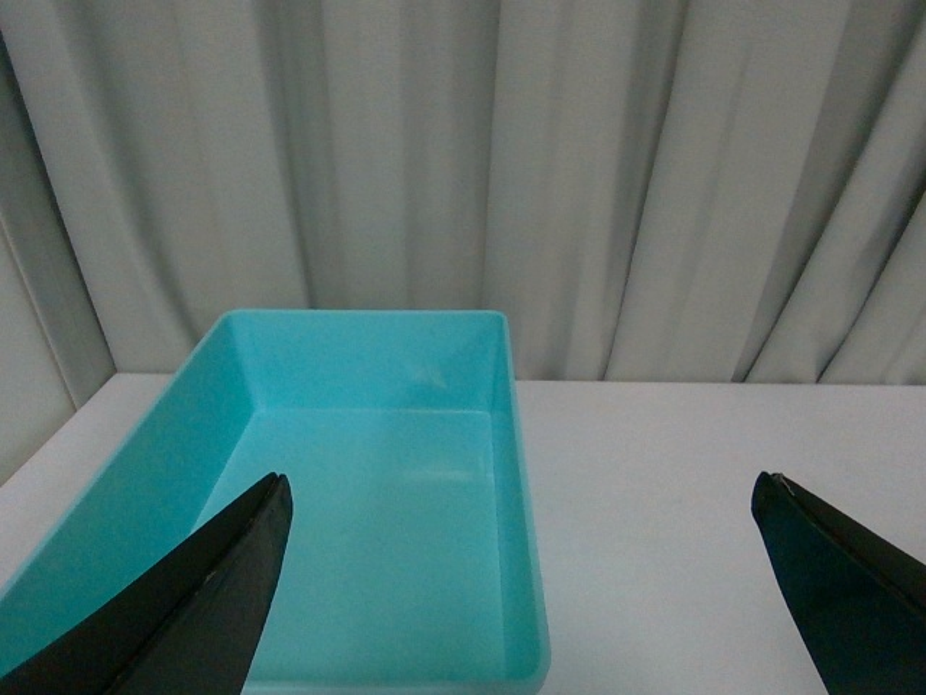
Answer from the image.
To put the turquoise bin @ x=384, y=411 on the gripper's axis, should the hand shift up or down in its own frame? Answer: down
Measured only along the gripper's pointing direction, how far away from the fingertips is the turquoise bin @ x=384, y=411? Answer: 35.8 centimetres
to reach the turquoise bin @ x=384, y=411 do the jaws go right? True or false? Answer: false
